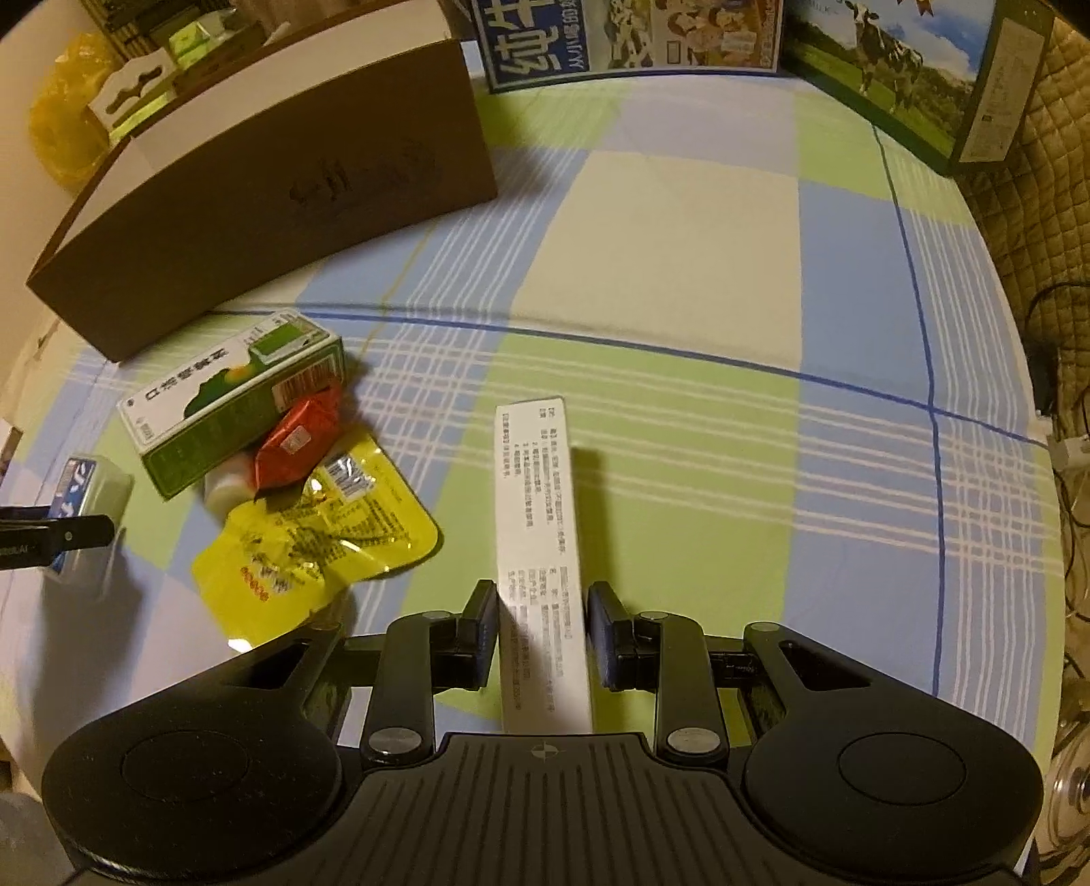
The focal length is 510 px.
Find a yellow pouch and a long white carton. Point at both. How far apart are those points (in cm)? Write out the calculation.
Yellow pouch: pixel (319, 545), depth ≈ 19.3 cm
Long white carton: pixel (537, 517), depth ≈ 14.5 cm
Offset in the image plane ≈ 9.2 cm
Depth offset = 19.3 - 14.5 = 4.8 cm
Total distance = sqrt(offset in the image plane^2 + depth offset^2) = sqrt(9.2^2 + 4.8^2) = 10.4 cm
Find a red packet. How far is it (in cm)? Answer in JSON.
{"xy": [299, 444], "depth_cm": 20.7}
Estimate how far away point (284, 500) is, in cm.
21.4
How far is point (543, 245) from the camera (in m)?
0.27
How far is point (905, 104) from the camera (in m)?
0.25
